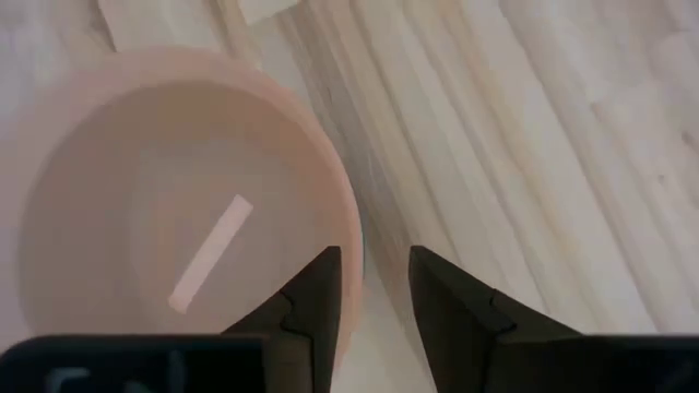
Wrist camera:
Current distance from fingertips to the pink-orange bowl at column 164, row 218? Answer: 0.166 m
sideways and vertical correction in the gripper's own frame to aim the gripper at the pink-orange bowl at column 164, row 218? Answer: left 0.125 m; down 0.033 m
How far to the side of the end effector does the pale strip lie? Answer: left 0.098 m
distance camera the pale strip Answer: 0.222 m
